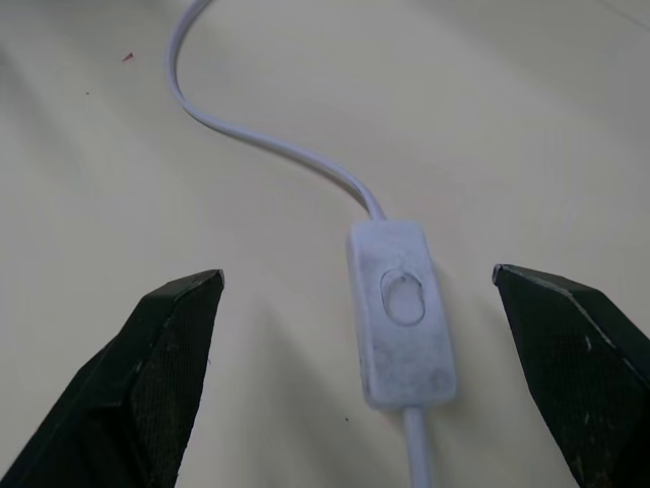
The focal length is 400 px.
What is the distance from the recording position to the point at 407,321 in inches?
4.39

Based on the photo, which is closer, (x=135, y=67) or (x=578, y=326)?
(x=578, y=326)

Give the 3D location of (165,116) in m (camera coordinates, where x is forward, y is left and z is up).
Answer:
(0.188, 0.073, 0.060)

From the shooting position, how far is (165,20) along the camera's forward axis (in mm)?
218

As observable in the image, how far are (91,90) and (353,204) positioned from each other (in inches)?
5.69

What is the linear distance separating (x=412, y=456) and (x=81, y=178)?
0.555 ft

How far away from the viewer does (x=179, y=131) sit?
183 mm

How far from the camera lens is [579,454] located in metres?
0.07

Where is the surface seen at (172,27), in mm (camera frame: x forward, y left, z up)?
(216, 80, 118)

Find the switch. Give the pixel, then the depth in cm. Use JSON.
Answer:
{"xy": [401, 311], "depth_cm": 11.3}

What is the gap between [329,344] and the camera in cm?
13.5

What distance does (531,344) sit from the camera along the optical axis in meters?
0.08

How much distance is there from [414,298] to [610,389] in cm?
5.7

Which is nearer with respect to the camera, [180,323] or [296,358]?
[180,323]

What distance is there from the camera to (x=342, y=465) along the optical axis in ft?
0.39

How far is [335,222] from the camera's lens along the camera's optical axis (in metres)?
0.16

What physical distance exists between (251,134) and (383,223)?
8.4cm

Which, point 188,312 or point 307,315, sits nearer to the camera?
point 188,312
